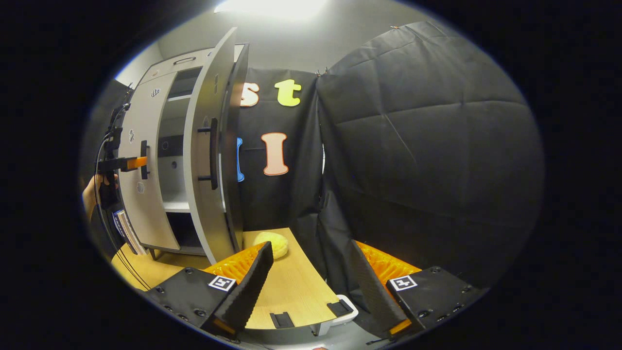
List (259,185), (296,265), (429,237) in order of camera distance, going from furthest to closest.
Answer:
(259,185) → (296,265) → (429,237)

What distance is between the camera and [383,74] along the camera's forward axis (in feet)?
1.134

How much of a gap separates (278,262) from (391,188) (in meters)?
0.480

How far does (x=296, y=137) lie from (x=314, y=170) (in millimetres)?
219

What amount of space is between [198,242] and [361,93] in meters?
0.809

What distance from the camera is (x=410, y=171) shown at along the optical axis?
0.349 meters

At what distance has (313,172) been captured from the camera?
2.639 ft

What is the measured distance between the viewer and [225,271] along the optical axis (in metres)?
0.077

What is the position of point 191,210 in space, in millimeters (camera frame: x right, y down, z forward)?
(-170, 51, 168)

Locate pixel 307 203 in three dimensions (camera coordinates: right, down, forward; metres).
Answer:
(-0.021, 0.148, 0.808)

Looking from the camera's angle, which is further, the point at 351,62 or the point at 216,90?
the point at 351,62

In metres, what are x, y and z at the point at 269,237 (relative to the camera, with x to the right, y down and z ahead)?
(-0.155, 0.245, 0.519)

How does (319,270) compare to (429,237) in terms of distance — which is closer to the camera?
(429,237)

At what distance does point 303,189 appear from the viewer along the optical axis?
80.5 centimetres

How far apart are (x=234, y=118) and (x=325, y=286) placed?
2.182ft

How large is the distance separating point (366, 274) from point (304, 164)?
0.740 meters

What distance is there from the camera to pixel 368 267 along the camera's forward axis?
0.295ft

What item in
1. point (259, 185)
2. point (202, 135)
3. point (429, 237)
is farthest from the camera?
point (259, 185)

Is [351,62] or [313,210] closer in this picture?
[351,62]

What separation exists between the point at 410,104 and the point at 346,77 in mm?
374

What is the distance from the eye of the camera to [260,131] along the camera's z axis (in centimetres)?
71.4

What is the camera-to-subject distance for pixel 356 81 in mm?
468

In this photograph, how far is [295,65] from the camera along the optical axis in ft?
2.489
